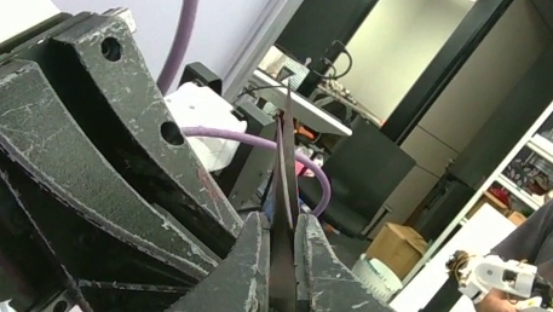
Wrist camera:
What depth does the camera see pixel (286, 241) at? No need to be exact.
Estimated at 14 centimeters.
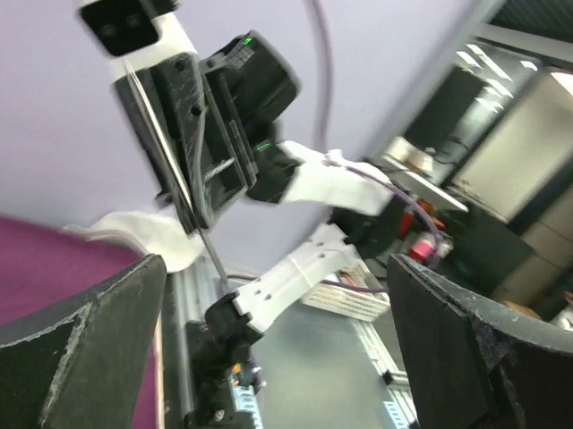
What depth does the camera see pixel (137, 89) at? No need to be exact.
Estimated at 25 centimeters.
